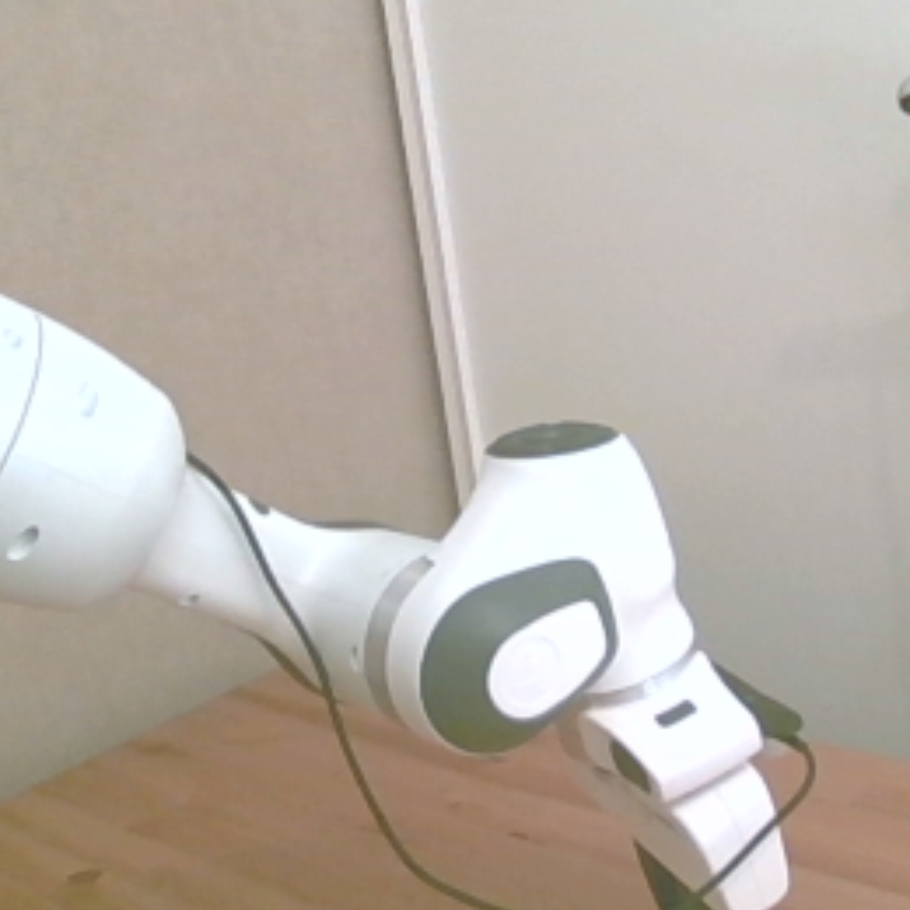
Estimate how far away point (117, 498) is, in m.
0.501
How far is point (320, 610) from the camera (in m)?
0.694
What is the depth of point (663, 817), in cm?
73.1
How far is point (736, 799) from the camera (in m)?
0.683
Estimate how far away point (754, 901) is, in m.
0.689
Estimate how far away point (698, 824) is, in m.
0.676
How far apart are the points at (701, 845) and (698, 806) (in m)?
0.018
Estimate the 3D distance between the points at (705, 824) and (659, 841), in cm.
8.1
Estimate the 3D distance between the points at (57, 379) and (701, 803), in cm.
37.1
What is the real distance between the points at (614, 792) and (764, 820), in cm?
12.6
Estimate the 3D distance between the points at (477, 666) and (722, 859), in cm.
16.6
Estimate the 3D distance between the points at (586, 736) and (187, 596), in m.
0.215
